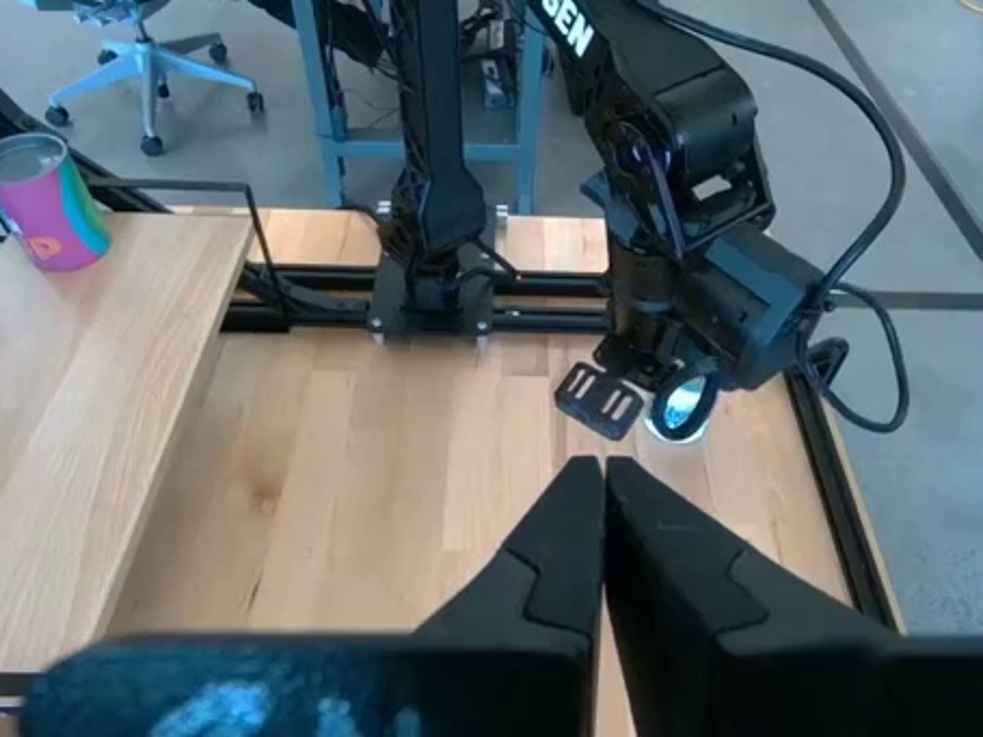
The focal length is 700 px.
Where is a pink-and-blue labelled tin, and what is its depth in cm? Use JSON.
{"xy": [22, 167], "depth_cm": 52.6}
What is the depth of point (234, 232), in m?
0.604
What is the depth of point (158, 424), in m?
0.472
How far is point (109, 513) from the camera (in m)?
0.429
